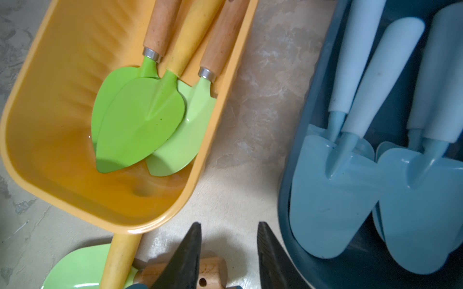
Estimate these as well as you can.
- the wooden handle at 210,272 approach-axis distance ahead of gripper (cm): 1.3
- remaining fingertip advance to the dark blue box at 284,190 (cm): 1.6
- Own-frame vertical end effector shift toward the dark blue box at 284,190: up
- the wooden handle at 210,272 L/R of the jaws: left
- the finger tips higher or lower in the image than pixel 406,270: higher
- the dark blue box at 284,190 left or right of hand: right
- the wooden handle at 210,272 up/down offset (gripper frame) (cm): 6.2 down
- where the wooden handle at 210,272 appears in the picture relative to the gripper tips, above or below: below
